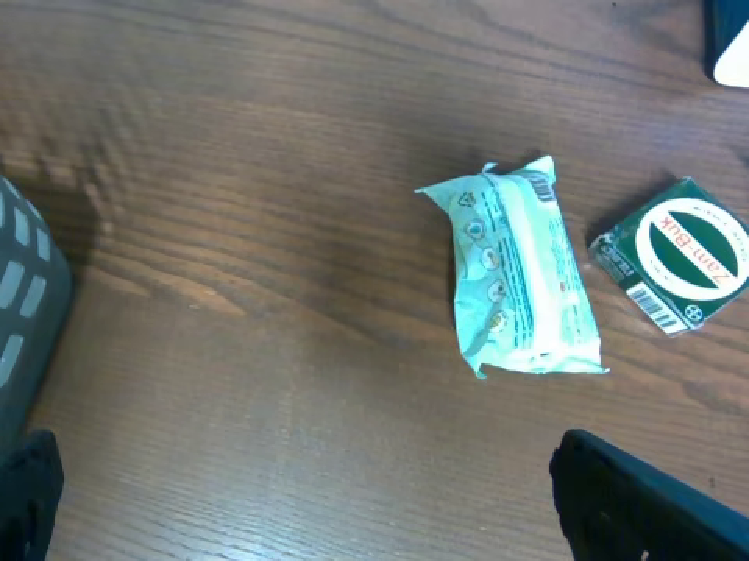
- How far does the small green box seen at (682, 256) lie from the point of view of this shot in m? Just the number.
= 0.260
- How far does the pale green packet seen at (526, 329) lie from the point of view of this shot in m? Just the number.
= 0.247
- In the left-right direction, how far is the pale green packet from the fingers in m? Just the number. Count right as positive.
= 0.109
- Which way to the small green box from the tool tip, left or right?
= right
